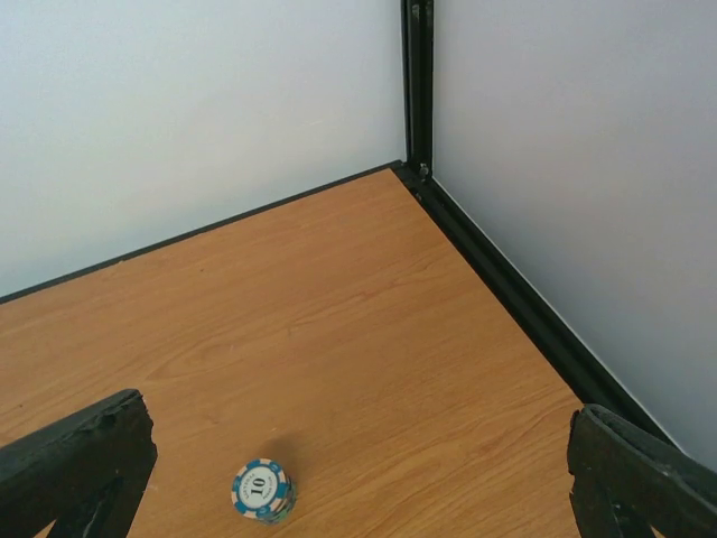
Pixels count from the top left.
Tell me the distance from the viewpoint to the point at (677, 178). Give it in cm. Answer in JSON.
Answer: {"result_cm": 28.8}
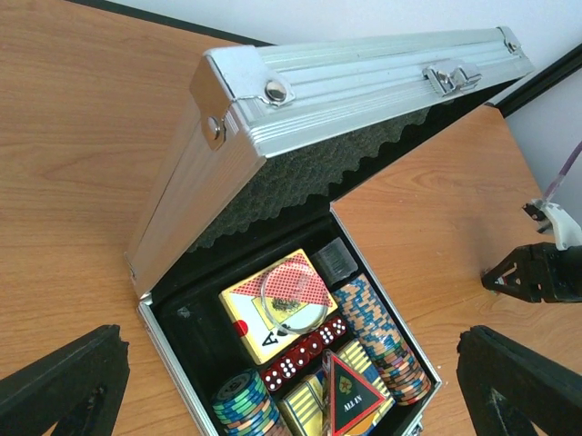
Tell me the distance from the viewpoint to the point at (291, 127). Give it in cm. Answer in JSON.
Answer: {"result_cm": 9.5}
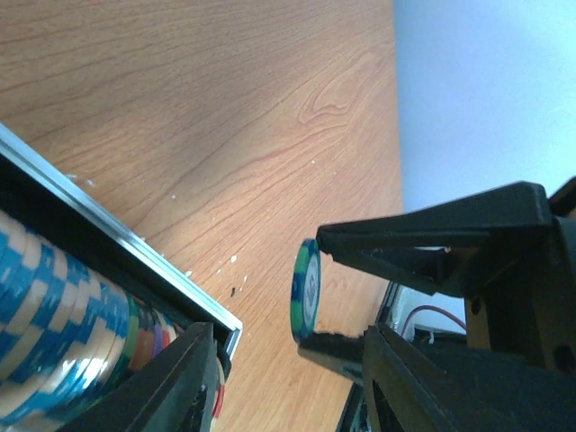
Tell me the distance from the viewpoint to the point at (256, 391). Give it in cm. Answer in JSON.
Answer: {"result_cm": 22.3}
